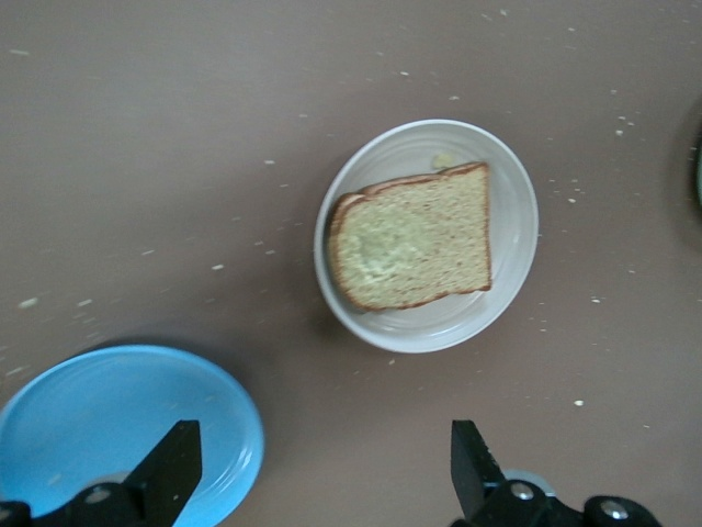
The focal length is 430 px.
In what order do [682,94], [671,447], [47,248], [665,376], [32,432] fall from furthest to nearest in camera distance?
[671,447]
[665,376]
[682,94]
[32,432]
[47,248]

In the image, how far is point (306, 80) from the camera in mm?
317

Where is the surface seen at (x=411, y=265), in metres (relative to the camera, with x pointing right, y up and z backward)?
(0.048, 0.003, -0.360)

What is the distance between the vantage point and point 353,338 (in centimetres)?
38.8

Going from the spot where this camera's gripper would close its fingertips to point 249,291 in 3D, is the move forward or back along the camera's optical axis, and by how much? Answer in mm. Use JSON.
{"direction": "forward", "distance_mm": 187}

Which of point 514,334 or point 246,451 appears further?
point 514,334

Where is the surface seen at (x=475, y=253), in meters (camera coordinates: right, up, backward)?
(0.106, 0.014, -0.374)

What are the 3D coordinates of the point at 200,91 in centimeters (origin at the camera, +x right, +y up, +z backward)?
(-11.0, 12.6, -30.2)

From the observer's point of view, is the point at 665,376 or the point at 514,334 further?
the point at 665,376

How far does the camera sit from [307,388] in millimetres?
390

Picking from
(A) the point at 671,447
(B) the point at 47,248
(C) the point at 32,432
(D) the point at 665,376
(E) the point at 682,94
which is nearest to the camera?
(B) the point at 47,248

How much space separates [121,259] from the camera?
1.048ft

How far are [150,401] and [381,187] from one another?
0.257 m

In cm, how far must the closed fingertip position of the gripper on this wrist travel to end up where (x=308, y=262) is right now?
20.7

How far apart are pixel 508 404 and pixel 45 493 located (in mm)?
434

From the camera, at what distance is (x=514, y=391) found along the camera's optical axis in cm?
45.3

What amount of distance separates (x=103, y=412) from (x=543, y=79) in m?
0.460

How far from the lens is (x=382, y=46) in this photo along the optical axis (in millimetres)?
324

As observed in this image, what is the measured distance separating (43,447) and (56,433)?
1.5cm

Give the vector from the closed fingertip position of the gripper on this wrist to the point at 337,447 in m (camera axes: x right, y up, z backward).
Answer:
(-0.007, -0.113, -0.252)

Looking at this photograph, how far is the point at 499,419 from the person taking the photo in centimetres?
45.9

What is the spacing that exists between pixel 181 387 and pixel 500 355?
30.5cm

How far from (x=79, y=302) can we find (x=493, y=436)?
16.50 inches

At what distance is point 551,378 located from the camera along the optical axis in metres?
0.460

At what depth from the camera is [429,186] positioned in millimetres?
347

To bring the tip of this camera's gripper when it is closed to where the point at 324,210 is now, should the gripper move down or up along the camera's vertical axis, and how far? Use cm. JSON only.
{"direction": "up", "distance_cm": 10.7}

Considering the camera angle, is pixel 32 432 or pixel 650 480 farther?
pixel 650 480
